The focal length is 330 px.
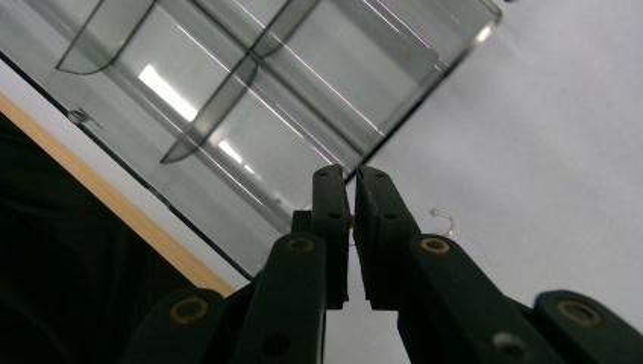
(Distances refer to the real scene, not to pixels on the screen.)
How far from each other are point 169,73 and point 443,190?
141 millimetres

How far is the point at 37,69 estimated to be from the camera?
16.0cm

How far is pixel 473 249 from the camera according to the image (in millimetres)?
158

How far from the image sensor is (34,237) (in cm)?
23.5

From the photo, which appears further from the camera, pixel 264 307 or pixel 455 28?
pixel 455 28

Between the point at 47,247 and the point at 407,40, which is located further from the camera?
the point at 47,247

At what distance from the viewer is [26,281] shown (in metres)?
0.219

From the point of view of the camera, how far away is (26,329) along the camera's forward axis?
21.3cm

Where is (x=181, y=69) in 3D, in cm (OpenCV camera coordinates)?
(-6.6, -5.4, 15.5)

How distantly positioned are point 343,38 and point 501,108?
3.03 inches

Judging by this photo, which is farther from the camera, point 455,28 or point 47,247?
point 47,247

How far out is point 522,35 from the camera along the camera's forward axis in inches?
5.51

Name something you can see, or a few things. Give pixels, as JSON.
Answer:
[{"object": "small wire hook", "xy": [443, 220]}]

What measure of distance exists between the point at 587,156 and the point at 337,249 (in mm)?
137

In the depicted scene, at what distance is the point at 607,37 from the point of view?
0.137 meters

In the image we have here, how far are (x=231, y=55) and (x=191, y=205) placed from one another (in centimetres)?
7.6

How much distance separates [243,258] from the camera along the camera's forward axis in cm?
16.9

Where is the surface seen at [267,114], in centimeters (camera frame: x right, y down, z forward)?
(-2.5, -3.2, 15.5)
